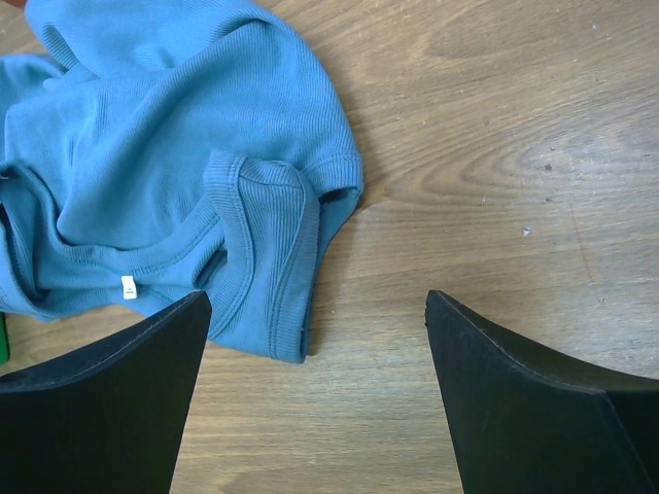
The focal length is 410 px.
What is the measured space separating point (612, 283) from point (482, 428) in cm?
12.4

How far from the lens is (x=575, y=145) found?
0.600ft

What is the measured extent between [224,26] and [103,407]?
0.217 meters

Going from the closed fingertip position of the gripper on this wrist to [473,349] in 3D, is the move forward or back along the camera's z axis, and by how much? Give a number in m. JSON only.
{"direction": "back", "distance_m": 0.048}

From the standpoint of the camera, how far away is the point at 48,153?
0.920 ft

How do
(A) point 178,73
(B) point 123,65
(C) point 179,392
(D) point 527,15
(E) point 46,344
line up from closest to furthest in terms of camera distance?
(C) point 179,392, (D) point 527,15, (A) point 178,73, (B) point 123,65, (E) point 46,344

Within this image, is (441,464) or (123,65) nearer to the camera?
(441,464)

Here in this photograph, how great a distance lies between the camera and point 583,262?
18.2 cm

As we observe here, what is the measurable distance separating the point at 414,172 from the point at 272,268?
0.294 ft

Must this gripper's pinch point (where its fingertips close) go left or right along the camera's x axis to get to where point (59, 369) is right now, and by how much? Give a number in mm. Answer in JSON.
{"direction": "left", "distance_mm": 49}

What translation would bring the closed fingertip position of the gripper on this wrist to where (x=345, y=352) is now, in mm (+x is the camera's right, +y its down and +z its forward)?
(14, 39, 81)

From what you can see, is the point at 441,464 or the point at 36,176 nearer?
the point at 441,464

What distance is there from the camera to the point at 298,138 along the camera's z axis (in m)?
0.217

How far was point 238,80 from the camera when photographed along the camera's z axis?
232mm

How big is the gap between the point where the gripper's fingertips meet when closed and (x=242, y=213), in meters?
0.076

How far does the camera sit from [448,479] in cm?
20.8

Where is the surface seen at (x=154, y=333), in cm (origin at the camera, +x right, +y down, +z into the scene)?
(-4.7, 2.2, 10.6)

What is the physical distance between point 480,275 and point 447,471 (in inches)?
4.09

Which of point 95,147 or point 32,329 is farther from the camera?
point 32,329

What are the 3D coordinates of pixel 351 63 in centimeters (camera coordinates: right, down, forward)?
(1.1, -10.5, 22.7)

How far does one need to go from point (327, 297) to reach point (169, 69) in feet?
0.563

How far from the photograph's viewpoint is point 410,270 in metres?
0.215

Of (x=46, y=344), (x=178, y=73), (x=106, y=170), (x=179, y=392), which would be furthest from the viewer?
(x=46, y=344)

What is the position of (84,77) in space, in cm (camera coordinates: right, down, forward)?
(-16.8, -11.7, 27.2)

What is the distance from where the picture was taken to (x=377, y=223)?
8.72 inches

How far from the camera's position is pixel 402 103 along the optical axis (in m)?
0.215

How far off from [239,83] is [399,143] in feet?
0.324
